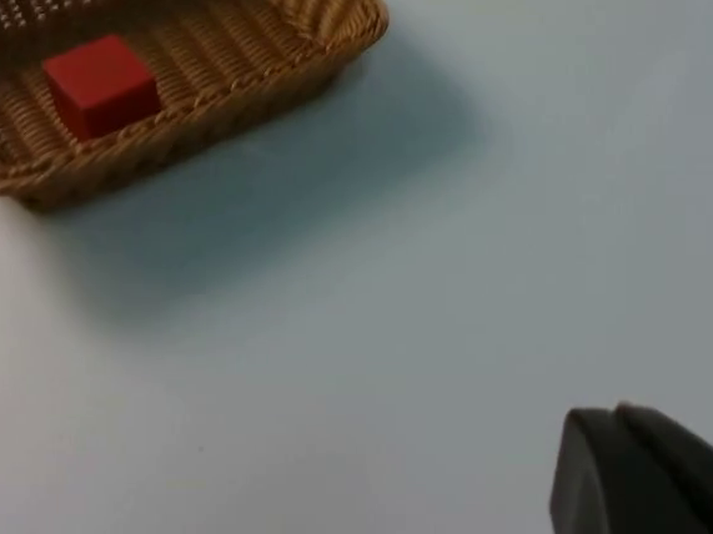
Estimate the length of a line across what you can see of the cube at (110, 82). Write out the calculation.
Physical size ≈ 6.4 cm
Edge pixels: (56, 106), (146, 67)
Apparent size = √((146 − 56)² + (106 − 67)²) = 98 px
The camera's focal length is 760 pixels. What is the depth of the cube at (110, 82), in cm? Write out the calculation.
Distance = focal length × physical size ÷ apparent size = 760 × 6.4 ÷ 98 = 49.6 cm
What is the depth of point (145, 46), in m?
0.552
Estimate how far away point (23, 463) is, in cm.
40.0
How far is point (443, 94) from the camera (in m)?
0.556
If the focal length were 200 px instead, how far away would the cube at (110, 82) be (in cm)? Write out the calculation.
Distance = focal length × physical size ÷ apparent size = 200 × 6.4 ÷ 98 = 13.1 cm
